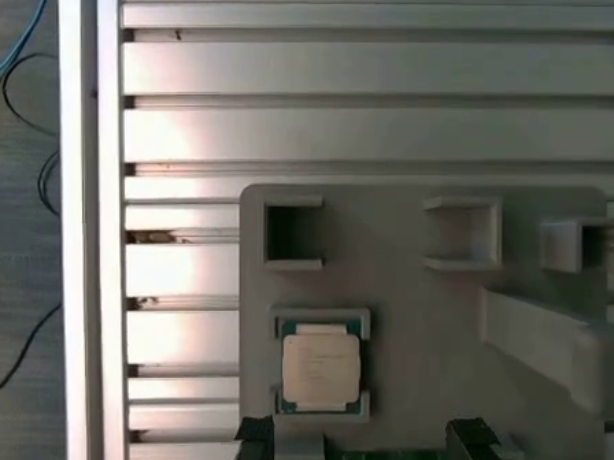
pixel [320, 385] / the cpu at [320, 367] distance:
1.0 centimetres
measured depth of the cpu at [320, 367]:
30.1 centimetres
the grey tray at [440, 333] depth:
31.5 centimetres
d(the grey tray at [440, 333], the tall block at [563, 348]):
11.3 centimetres
the tall block at [563, 348] compared to pixel [84, 331], nearer:
the tall block at [563, 348]
pixel [389, 91] depth from viewpoint:
31.9 centimetres
the slatted table at [372, 74] range from camera:
31.9 centimetres
line length the slatted table at [372, 74] to pixel [309, 170]:
6.8 centimetres
